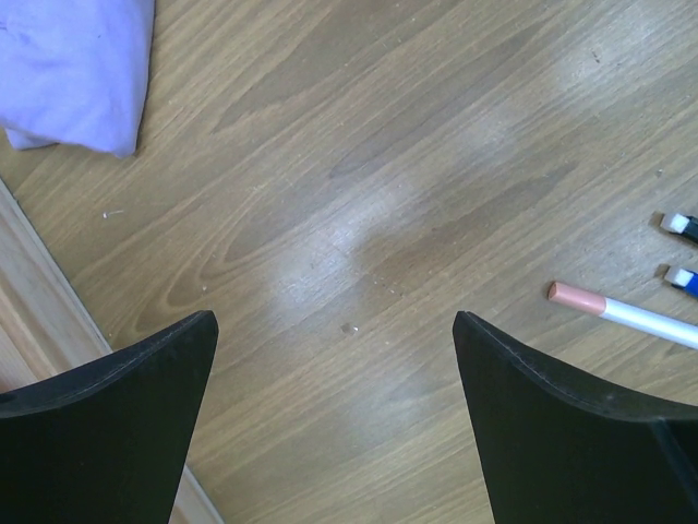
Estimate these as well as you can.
In terms of depth, which comes first from the camera: the spot at pixel 239,278 or the spot at pixel 110,386?
Answer: spot at pixel 110,386
What is the depth value of the spot at pixel 201,254 in centimeters? Leave out the unit.
Answer: 30.6
The spot at pixel 517,298 — depth in centimeters? Leave out the unit.
Answer: 27.2
Report the depth value at the spot at pixel 396,236. (in centimeters) Leave out the unit.
Answer: 28.0
